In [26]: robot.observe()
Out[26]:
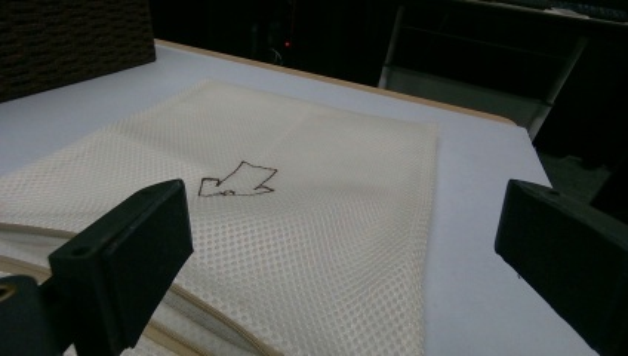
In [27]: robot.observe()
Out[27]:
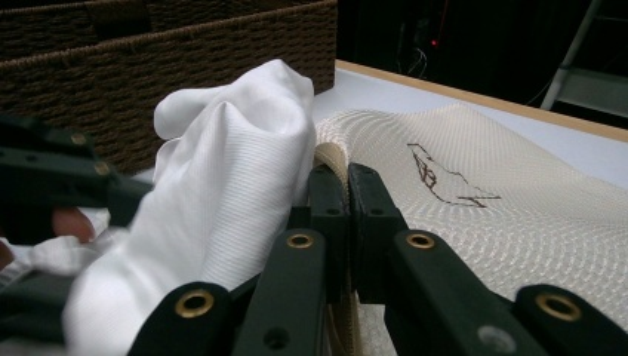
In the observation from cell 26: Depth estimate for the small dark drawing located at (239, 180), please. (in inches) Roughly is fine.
~10 inches

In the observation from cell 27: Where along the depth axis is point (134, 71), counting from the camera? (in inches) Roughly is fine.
~11 inches

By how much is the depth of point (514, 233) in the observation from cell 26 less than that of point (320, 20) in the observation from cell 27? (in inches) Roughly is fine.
12 inches

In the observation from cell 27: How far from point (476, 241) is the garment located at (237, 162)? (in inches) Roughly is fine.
~7 inches

